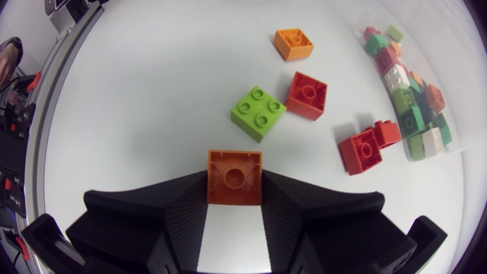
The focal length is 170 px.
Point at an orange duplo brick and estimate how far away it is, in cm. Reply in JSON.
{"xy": [233, 187], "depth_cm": 9.0}
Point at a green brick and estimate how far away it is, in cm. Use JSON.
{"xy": [256, 113], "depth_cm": 12.9}
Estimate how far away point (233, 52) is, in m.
0.176
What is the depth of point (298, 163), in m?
0.134
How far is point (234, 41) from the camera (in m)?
0.183
